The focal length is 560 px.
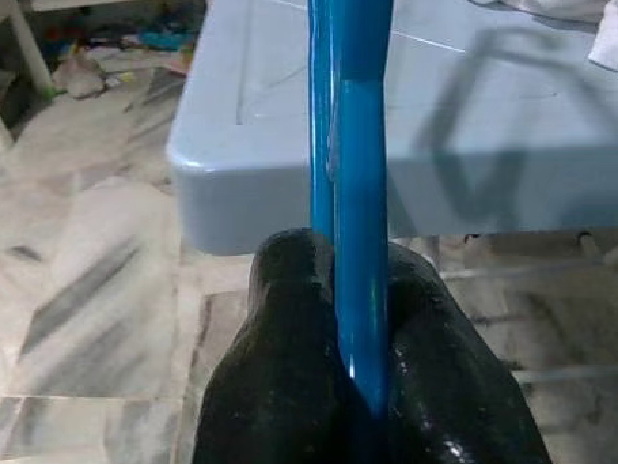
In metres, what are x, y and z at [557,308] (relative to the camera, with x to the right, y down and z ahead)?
(0.487, 0.150, 1.088)

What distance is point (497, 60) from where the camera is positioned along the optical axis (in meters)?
0.259

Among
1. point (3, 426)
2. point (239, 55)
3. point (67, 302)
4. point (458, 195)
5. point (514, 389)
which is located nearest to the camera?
point (514, 389)

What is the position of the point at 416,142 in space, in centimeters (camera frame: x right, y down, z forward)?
(4.0, -3.3, 20.8)

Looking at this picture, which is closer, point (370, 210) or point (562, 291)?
point (370, 210)

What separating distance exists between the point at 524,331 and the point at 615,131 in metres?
0.928

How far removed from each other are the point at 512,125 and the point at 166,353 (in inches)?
39.17

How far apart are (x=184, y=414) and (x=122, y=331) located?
0.834ft

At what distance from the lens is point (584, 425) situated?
91.1 centimetres

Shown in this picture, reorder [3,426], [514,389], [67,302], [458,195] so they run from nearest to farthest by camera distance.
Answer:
1. [514,389]
2. [458,195]
3. [3,426]
4. [67,302]

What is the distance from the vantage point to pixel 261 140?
0.219 meters

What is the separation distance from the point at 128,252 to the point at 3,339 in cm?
32.3

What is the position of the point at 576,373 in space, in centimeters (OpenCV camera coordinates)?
(46.4, 24.5, 96.1)

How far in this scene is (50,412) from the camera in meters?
1.012

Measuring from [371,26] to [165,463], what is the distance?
98.5 centimetres

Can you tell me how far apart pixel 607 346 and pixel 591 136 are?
953 mm

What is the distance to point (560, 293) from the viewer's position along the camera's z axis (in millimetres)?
1118

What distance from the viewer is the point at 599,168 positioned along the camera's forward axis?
0.677 feet

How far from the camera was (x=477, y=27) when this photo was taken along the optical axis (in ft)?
0.960

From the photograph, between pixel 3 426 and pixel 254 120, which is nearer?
pixel 254 120

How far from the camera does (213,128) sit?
0.757 feet

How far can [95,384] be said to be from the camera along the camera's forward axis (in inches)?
41.39

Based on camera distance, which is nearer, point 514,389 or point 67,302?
point 514,389
